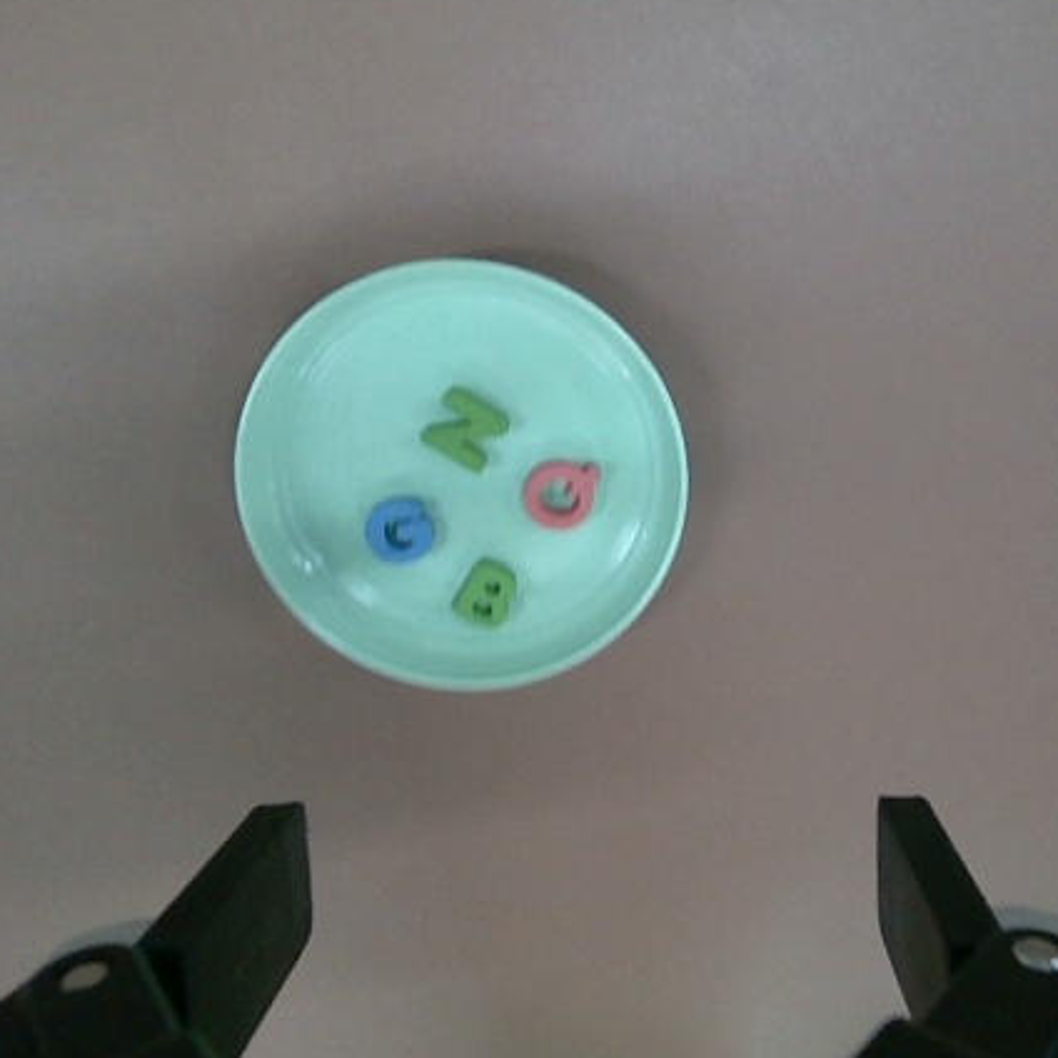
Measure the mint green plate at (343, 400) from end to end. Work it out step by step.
Actual span ≈ 19.6 cm
Edges: (261, 375), (662, 576)
Span in the image = √((662 - 261)² + (576 - 375)²) = 449 px
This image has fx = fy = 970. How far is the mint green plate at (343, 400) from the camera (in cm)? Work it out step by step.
Distance from the camera = focal length · actual span / span in the image = 970 · 19.6 / 449 = 42.3 cm
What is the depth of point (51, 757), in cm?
48.1
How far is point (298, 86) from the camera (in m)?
0.40
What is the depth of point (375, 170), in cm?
41.0
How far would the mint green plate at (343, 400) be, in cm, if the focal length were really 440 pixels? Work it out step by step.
Distance from the camera = focal length · actual span / span in the image = 440 · 19.6 / 449 = 19.2 cm
